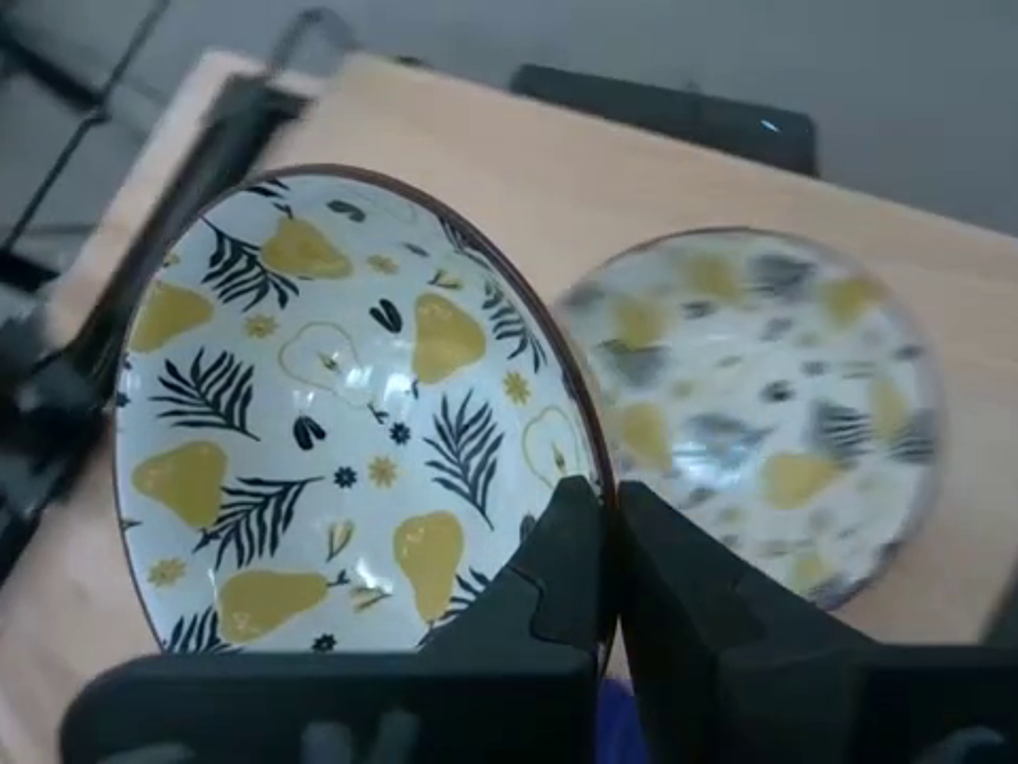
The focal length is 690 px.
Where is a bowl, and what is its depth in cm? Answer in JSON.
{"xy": [751, 342], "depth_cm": 23.3}
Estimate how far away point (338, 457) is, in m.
0.160
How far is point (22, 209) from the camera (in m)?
2.130
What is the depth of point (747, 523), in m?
0.223
